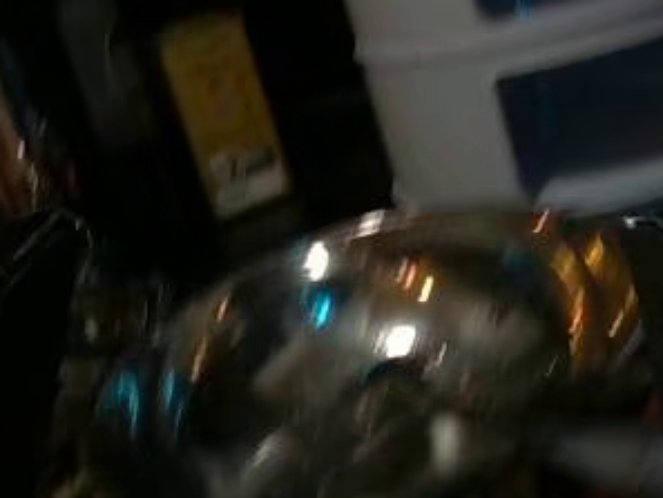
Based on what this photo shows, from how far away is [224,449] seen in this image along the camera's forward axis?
0.266 m

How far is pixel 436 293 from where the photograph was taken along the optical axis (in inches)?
11.95

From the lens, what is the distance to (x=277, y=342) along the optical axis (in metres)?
0.305

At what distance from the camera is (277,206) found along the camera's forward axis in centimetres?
68.5

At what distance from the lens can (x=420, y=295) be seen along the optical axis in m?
0.306

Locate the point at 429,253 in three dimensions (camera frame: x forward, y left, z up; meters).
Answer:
(0.313, -0.033, -0.001)

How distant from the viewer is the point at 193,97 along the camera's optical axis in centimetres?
64.9

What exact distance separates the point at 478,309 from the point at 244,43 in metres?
0.415

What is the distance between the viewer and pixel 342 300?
315mm

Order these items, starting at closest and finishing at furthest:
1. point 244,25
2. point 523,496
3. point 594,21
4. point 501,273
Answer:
point 523,496 < point 501,273 < point 594,21 < point 244,25

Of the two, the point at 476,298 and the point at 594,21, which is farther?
the point at 594,21

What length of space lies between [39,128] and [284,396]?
13.44 inches

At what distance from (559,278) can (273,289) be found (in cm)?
9.9

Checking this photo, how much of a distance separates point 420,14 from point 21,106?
253 mm

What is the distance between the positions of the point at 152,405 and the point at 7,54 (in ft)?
1.095

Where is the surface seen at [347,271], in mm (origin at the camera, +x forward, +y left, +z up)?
(323, -5, -7)

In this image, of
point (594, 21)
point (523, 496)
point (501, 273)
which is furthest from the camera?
point (594, 21)

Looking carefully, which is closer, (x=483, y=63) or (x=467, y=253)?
(x=467, y=253)

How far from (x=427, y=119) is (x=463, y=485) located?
33.0 cm

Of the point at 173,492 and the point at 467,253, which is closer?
the point at 173,492

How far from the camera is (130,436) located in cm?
26.0

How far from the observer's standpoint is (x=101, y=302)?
18.33 inches

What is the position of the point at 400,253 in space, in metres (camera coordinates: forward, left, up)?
(0.318, -0.024, -0.001)
